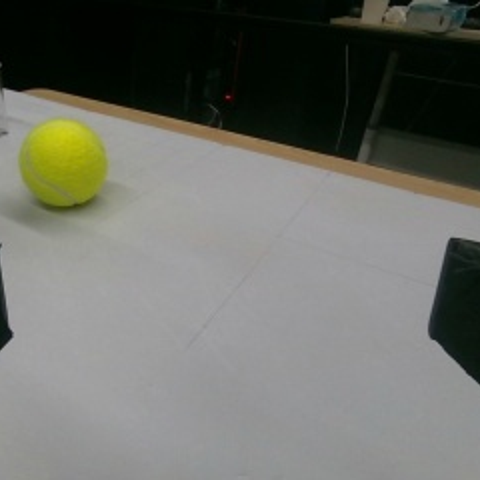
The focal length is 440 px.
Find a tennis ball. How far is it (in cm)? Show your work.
Pixel: (63, 151)
Edges: (21, 162), (107, 162)
Apparent size = 107 - 21 = 86 px
Real size ≈ 6.1 cm
Distance from the camera = focal length × real size / apparent size = 440 × 6.1 / 86 = 31.2 cm
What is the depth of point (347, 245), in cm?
31.7
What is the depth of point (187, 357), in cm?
21.8
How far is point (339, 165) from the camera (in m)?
0.50
